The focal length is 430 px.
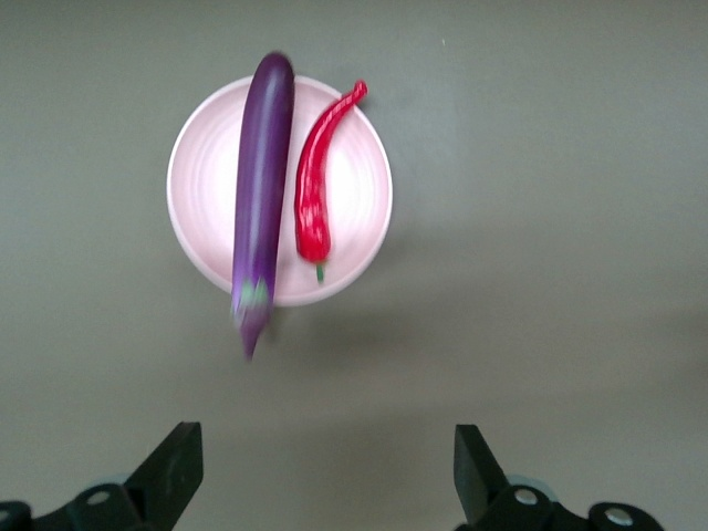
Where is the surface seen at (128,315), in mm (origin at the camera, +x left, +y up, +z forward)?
(221, -44, 412)

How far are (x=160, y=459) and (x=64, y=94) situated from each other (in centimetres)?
38.8

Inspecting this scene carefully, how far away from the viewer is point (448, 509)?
0.457 metres

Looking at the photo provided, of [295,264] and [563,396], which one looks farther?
[563,396]

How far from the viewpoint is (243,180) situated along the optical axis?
351mm

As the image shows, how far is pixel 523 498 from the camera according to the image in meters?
0.103

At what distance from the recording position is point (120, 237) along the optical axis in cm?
40.0

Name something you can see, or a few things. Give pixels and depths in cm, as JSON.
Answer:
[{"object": "pink plate", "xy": [199, 238], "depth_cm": 38.8}]

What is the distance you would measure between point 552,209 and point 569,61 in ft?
0.438

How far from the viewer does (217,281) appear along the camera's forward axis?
396 millimetres

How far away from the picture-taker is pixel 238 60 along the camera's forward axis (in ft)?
1.240

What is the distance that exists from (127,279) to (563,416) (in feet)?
1.503

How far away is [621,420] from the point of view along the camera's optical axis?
1.462ft

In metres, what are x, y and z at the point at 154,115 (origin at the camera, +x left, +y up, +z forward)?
(0.183, 0.139, 0.383)

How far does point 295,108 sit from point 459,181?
6.41 inches

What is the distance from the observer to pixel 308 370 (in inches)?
16.80

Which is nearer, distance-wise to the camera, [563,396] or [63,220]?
[63,220]

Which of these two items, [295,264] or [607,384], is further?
[607,384]
